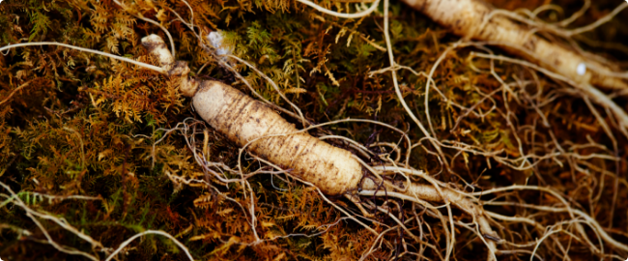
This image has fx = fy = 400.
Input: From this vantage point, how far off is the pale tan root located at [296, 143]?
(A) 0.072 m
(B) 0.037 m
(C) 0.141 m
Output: C
